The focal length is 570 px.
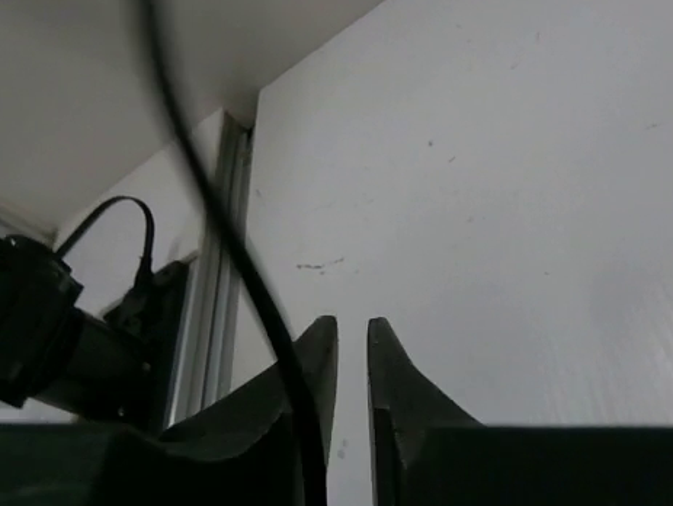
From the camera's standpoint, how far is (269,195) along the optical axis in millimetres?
448

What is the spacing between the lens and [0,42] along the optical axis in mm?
529

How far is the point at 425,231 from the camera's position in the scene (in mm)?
317

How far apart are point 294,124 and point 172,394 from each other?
23.8 centimetres

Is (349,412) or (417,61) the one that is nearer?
(349,412)

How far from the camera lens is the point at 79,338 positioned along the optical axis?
361 millimetres

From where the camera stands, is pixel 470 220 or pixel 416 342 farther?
pixel 470 220

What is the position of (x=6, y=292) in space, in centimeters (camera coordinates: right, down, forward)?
(-17.9, 2.2, 32.0)

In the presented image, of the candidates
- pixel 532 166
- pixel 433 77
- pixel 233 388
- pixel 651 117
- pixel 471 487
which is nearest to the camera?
pixel 471 487

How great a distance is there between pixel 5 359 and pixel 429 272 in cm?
23.3

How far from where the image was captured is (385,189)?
359 mm

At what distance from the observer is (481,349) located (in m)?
0.25

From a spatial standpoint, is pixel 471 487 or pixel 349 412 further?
pixel 349 412

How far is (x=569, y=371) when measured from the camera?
0.729 ft

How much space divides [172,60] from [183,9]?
51mm

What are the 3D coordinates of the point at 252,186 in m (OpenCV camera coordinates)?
(-0.068, -0.054, 0.472)

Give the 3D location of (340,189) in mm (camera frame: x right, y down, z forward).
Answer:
(3, -43, 390)

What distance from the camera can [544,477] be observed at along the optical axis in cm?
3.1

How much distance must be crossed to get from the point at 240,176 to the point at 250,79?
101 millimetres

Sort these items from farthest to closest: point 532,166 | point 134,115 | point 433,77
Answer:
point 134,115 > point 433,77 > point 532,166

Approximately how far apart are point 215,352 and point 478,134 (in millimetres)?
226

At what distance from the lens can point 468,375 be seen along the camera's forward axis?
25.0 centimetres

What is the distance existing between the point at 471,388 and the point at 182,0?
423mm
